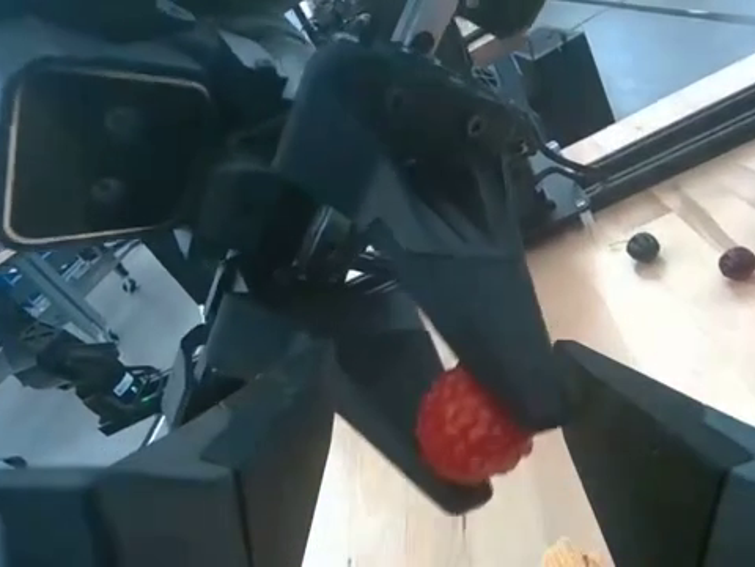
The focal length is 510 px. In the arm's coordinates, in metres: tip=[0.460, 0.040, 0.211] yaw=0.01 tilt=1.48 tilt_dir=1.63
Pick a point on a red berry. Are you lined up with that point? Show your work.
Red berry: at (474, 443)
Going straight down, the gripper lands at: (461, 372)
Offset right in the image: about 0.000 m
Offset up in the image: about -0.018 m
Image right, in the arm's axes = (cos(yaw), sin(yaw)) = (cos(0.01), sin(0.01)) = (1.000, 0.010)
Image up, in the arm's axes = (-sin(yaw), cos(yaw)) = (-0.010, 1.000)
Move = offset right * image right + offset up * image up = 0.000 * (1.000, 0.010) + (-0.018) * (-0.010, 1.000) = (0.000, -0.018) m
Target = tip + move = (0.460, 0.040) + (0.000, -0.018) = (0.460, 0.022) m
Distance to move = sqrt(0.000^2 + (-0.018)^2) = 0.018 m
Lined up (within 0.02 m)? 0.018 < 0.02, so yes
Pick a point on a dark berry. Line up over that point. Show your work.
Dark berry: at (642, 246)
Going straight down, the gripper lands at: (461, 372)
Offset right in the image: about 0.114 m
Offset up in the image: about 0.311 m
Image right, in the arm's axes = (cos(yaw), sin(yaw)) = (cos(0.01), sin(0.01)) = (1.000, 0.010)
Image up, in the arm's axes = (-sin(yaw), cos(yaw)) = (-0.010, 1.000)
Move = offset right * image right + offset up * image up = 0.114 * (1.000, 0.010) + 0.311 * (-0.010, 1.000) = (0.111, 0.312) m
Target = tip + move = (0.460, 0.040) + (0.111, 0.312) = (0.571, 0.352) m
Distance to move = sqrt(0.111^2 + 0.312^2) = 0.331 m
Lined up before moving (within 0.02 m)? 0.331 >= 0.02, so no
